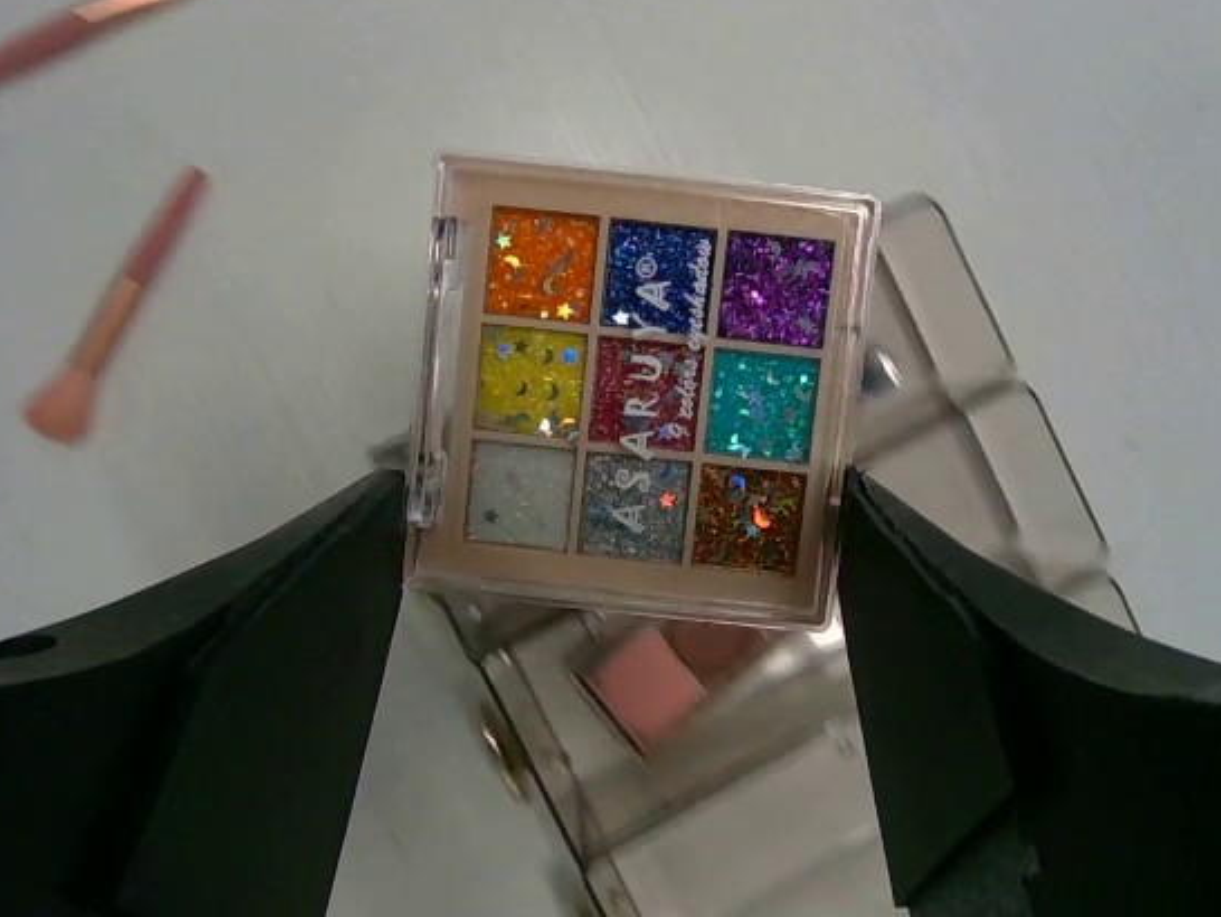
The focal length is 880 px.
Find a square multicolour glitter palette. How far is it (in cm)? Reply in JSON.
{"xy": [638, 408], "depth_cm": 14.6}
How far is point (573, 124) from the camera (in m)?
0.370
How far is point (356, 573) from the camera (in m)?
0.118
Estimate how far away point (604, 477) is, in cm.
14.7
